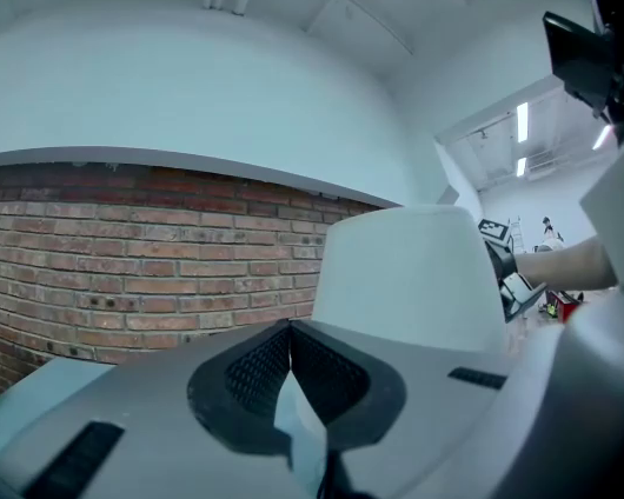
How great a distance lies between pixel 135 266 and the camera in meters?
0.405

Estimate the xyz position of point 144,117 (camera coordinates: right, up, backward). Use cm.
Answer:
(-52.8, 41.6, -32.3)

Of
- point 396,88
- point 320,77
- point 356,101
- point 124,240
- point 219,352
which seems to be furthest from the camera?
point 396,88

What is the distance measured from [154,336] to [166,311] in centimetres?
9.4

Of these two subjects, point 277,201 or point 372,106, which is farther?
point 372,106

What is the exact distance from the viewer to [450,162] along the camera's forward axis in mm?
1394

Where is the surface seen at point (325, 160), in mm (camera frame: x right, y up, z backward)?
(67, 393, -732)

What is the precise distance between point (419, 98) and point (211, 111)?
1.955 meters

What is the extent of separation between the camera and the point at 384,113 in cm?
125.0

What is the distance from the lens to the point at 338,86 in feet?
3.062

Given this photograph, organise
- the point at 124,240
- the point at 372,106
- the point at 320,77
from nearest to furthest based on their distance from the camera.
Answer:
1. the point at 124,240
2. the point at 320,77
3. the point at 372,106

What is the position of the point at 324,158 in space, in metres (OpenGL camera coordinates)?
(0.062, 0.404, -0.730)

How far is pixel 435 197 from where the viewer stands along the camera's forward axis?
1.259 meters

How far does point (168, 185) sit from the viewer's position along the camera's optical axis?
0.480 metres

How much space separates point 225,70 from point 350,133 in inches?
28.43

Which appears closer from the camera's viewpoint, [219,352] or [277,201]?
[219,352]

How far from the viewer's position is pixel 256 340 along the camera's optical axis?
3.19 inches

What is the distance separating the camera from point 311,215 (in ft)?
2.690

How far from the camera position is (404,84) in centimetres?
137.7

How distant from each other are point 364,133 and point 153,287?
51.55 inches

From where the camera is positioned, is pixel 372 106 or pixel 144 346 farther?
pixel 372 106

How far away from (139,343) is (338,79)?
181.5 centimetres

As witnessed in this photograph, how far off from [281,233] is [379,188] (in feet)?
2.039
